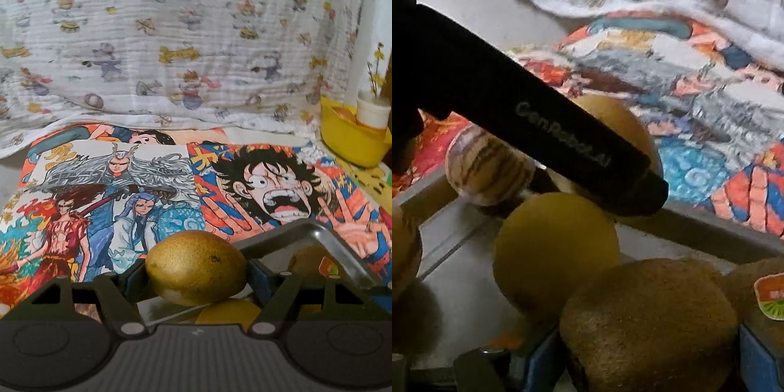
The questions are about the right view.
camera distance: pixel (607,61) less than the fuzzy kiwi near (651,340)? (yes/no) No
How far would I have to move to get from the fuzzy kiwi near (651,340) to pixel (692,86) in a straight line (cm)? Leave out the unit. 35.2
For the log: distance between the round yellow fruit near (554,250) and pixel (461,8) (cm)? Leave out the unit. 87.0
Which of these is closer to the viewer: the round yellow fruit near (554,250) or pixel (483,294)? round yellow fruit near (554,250)
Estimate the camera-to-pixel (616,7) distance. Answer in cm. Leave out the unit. 58.6
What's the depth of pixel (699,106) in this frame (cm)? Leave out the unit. 40.2
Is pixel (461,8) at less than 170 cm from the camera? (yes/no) Yes
